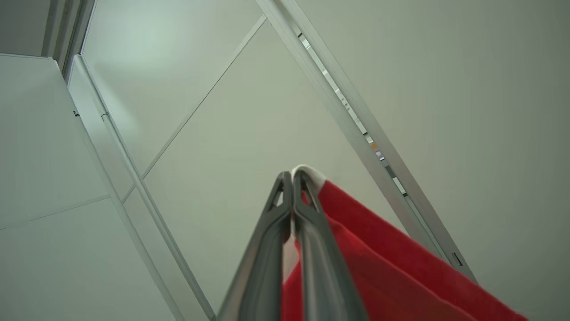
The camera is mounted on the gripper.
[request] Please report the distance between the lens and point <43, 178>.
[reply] 0.789 m
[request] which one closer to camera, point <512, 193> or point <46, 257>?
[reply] point <512, 193>
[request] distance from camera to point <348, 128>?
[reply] 0.506 m
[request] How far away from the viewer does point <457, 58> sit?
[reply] 0.389 m
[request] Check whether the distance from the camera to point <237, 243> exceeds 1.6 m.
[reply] no
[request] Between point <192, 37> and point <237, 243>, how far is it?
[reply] 0.674 m
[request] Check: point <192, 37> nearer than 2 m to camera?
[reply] yes
